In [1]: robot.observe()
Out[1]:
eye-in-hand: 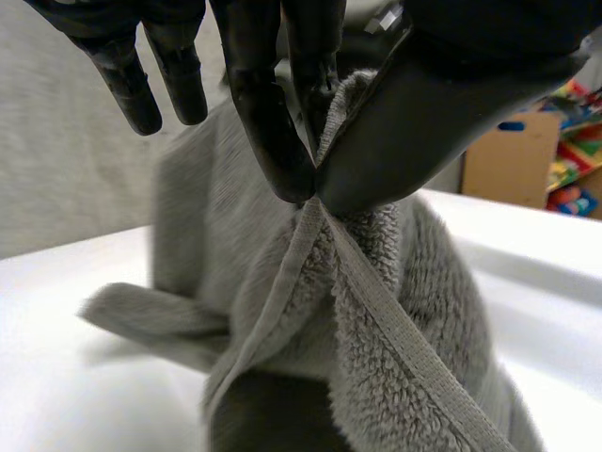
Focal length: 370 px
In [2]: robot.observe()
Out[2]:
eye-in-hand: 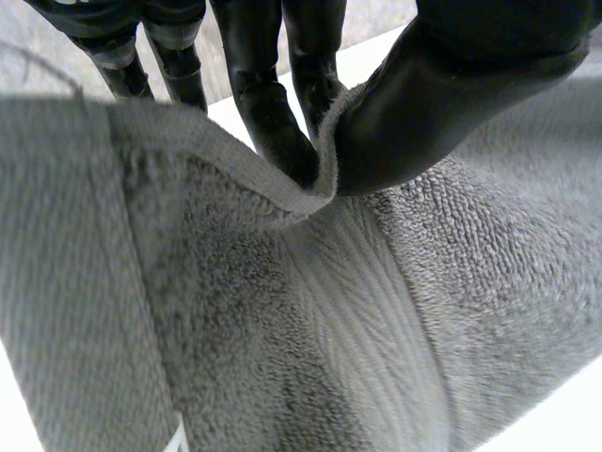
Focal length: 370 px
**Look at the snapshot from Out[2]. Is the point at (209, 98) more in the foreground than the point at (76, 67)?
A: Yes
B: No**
B: No

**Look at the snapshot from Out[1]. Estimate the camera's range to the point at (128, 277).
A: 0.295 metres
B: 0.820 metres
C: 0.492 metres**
C: 0.492 metres

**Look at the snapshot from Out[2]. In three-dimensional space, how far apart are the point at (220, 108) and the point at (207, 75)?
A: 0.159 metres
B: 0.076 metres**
B: 0.076 metres

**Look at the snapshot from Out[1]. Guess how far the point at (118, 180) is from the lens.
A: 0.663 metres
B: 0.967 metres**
A: 0.663 metres

